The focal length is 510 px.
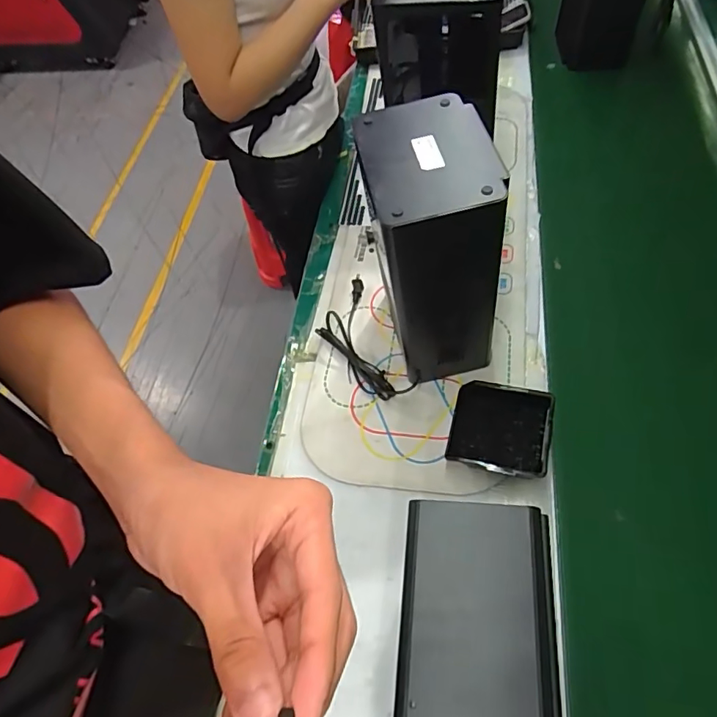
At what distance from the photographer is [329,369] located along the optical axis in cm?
84.2

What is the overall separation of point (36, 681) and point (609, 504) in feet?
3.595

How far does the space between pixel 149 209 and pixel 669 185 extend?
6.466 ft

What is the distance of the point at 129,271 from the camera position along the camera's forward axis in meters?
2.067

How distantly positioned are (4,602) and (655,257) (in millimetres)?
1166

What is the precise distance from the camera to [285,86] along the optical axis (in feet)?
2.935

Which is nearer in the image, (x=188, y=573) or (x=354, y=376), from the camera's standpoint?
(x=188, y=573)

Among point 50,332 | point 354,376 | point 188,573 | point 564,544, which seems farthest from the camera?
point 564,544

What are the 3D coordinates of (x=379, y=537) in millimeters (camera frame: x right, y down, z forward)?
(31, 244, 712)

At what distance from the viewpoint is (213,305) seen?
6.540ft

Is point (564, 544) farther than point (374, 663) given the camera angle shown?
Yes

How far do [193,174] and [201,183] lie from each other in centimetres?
5.3

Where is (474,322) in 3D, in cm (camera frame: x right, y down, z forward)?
(16.7, -5.3, 71.5)

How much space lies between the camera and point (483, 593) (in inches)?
18.72

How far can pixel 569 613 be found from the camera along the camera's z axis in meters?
1.093

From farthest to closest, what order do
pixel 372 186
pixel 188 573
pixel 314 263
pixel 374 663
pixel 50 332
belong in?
pixel 314 263
pixel 374 663
pixel 372 186
pixel 50 332
pixel 188 573

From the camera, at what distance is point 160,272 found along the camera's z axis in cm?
209.8

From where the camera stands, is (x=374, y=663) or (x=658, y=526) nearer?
(x=374, y=663)

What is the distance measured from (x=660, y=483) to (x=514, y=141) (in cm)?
79.8

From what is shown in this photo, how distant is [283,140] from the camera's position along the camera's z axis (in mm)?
931

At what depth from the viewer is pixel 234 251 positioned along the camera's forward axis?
2.053 m

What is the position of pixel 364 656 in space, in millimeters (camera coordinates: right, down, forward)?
(10, 352, 625)

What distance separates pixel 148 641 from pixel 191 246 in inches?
75.98
